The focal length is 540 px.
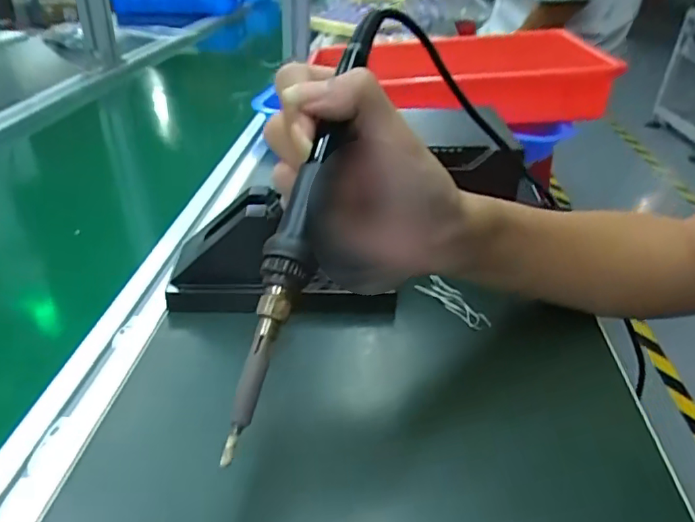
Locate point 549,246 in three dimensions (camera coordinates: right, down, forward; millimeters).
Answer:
(119, -8, 327)

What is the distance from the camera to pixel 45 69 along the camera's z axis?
113.1 cm

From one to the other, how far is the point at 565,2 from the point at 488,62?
0.303 meters

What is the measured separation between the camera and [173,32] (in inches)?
48.76

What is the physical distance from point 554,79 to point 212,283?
450mm

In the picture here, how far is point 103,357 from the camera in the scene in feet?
1.092

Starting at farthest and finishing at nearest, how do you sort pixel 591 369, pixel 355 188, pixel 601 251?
pixel 591 369
pixel 601 251
pixel 355 188

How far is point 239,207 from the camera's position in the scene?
0.369 metres

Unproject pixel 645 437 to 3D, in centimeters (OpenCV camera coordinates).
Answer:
(19.2, 11.5, 35.7)

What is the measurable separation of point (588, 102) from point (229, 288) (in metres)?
0.482

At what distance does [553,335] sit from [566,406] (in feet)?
0.160

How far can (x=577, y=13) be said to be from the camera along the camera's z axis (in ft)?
3.577

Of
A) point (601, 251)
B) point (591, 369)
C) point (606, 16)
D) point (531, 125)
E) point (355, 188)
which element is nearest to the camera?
point (355, 188)

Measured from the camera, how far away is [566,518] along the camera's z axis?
34.5cm

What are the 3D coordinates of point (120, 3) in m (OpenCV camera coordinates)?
(-0.655, -0.738, 1.541)

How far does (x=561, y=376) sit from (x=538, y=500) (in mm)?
84

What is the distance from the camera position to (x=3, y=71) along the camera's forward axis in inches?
42.79

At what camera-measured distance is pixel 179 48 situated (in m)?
1.172

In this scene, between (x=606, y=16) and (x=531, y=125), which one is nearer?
(x=531, y=125)

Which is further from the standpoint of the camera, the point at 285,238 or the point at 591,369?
the point at 591,369

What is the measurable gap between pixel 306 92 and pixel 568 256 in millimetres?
196

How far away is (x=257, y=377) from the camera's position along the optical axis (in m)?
0.198

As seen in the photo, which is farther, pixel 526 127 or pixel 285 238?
pixel 526 127
